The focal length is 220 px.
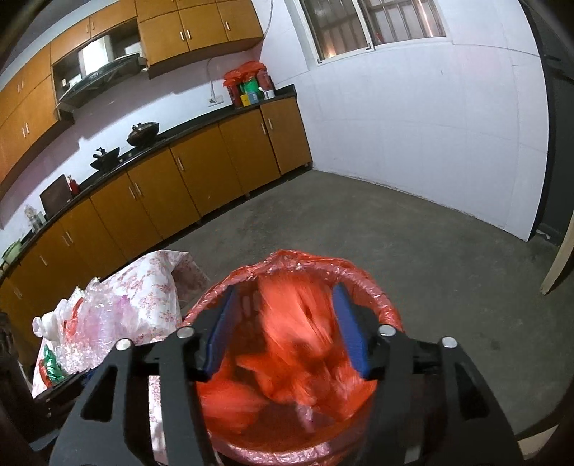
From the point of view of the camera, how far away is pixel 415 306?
68.9cm

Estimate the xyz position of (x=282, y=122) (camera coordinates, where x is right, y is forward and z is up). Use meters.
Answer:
(-0.045, 1.774, 0.979)

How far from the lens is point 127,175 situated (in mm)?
1286

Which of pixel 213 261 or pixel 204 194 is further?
pixel 204 194

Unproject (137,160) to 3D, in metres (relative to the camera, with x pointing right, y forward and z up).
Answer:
(-1.106, 1.295, 0.536)

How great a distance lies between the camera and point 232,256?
1.306 metres

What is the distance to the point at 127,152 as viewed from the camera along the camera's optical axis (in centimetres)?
155.8

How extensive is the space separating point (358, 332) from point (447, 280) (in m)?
0.907

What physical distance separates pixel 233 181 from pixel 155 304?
155.6cm

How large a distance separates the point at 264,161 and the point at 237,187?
0.328m

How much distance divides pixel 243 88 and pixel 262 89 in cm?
19.3

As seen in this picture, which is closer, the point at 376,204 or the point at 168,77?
the point at 376,204

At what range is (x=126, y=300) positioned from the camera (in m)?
0.353

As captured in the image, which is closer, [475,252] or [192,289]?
[192,289]

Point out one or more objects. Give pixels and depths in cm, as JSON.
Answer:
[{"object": "bin", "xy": [359, 276], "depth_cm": 27.2}]

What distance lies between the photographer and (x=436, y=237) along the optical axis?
92.7 cm

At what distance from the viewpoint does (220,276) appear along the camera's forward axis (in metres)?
1.175

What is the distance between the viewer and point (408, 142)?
3.694 feet
